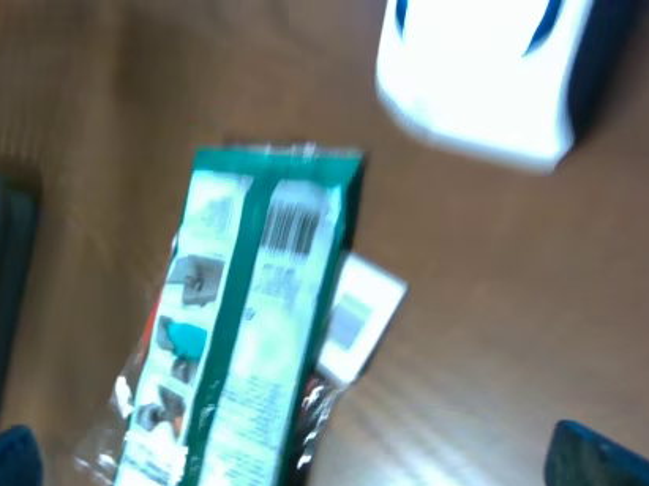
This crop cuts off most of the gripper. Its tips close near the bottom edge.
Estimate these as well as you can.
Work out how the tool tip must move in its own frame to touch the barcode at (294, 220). 5 mm to the right / 26 mm down / 233 mm forward
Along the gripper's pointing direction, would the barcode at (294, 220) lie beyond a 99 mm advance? Yes
